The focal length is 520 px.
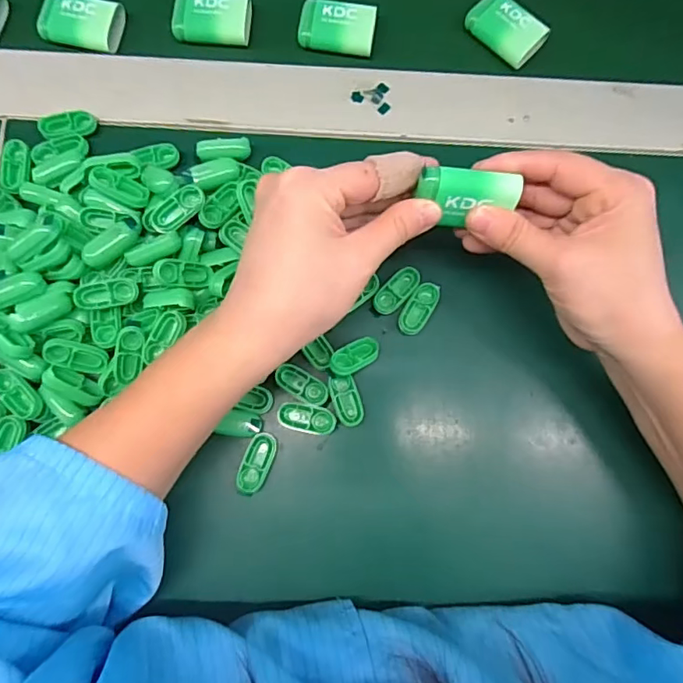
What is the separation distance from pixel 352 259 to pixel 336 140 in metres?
0.141

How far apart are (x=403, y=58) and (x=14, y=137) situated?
0.263 meters

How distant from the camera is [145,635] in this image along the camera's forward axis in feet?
0.799

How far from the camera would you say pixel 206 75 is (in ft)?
1.141

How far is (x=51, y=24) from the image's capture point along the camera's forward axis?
346 millimetres

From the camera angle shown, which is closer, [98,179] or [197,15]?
[98,179]

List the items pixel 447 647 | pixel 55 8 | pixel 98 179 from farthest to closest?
pixel 55 8 → pixel 98 179 → pixel 447 647

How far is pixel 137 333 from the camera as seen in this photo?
29.4 cm

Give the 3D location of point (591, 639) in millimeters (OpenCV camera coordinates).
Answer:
(125, 149, 259)

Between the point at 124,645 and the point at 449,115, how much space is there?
353mm

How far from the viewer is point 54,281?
301 millimetres

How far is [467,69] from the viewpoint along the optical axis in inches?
14.17

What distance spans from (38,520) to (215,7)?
33.1 cm

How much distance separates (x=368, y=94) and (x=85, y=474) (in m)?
0.286

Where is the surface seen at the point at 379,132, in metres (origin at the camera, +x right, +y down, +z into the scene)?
(0.025, -0.139, 0.344)

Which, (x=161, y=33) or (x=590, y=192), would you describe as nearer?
(x=590, y=192)

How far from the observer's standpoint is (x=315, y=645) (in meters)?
0.250

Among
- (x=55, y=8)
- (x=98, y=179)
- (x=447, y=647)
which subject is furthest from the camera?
(x=55, y=8)

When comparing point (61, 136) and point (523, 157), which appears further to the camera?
point (61, 136)

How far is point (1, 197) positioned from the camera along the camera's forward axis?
0.319 m

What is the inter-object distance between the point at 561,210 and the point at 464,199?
5.3 cm

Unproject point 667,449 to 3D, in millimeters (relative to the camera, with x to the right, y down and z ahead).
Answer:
(173, 57, 274)

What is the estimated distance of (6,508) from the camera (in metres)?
0.224
